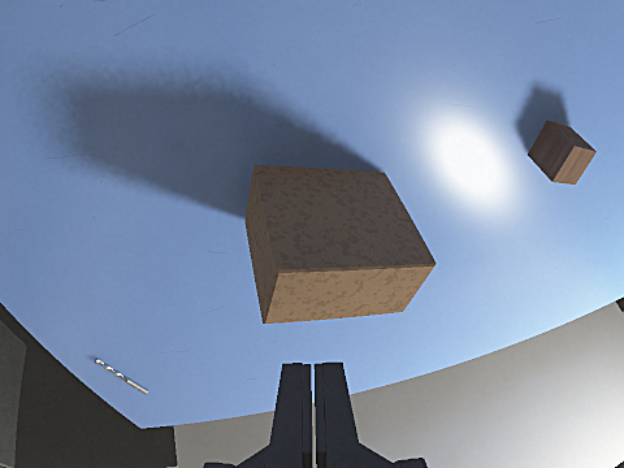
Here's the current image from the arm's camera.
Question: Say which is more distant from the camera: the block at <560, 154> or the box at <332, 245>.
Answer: the block

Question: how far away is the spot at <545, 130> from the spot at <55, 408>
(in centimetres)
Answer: roughly 295.4 cm

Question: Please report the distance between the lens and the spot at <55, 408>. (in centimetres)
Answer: roughly 208.0 cm

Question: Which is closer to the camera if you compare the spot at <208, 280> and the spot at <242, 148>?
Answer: the spot at <242, 148>

